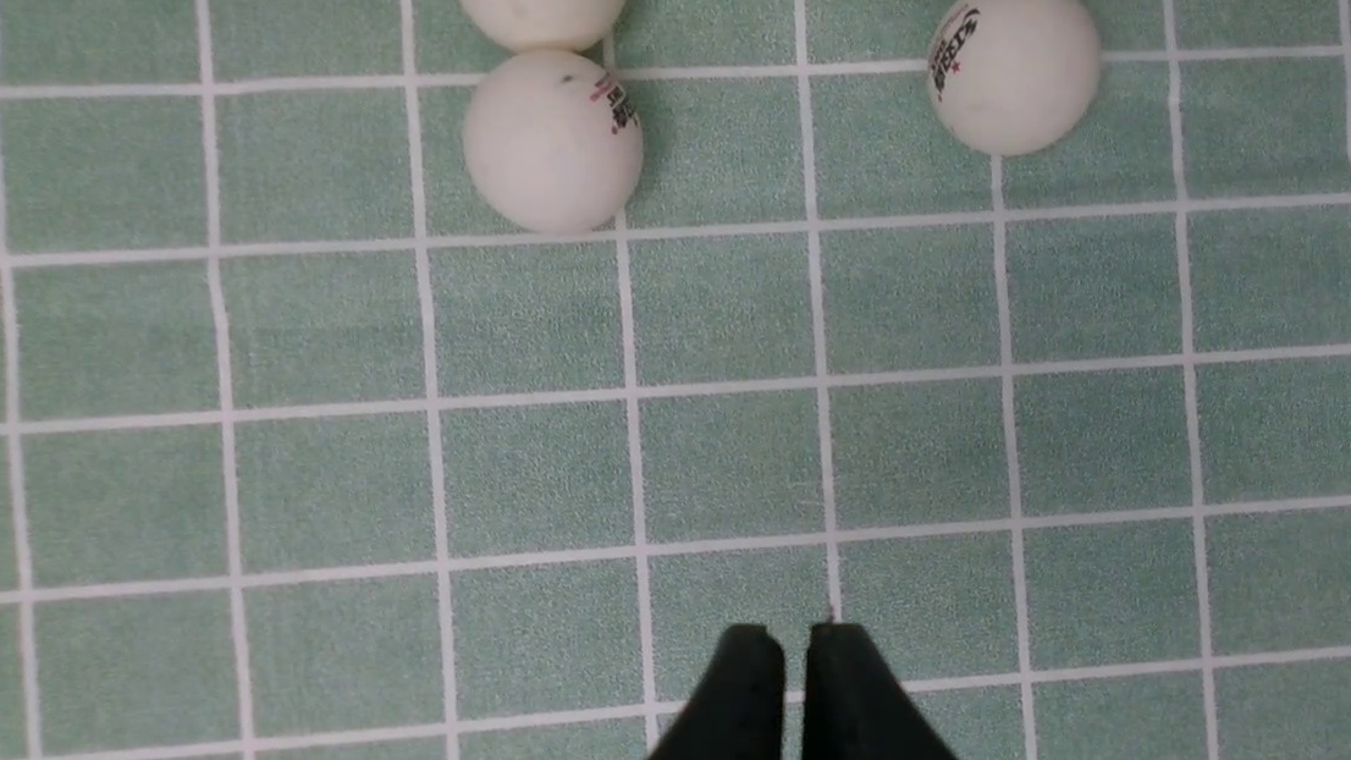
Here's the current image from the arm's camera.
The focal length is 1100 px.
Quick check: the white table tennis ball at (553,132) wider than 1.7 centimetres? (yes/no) Yes
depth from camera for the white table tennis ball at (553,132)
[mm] Its depth is about 235 millimetres.
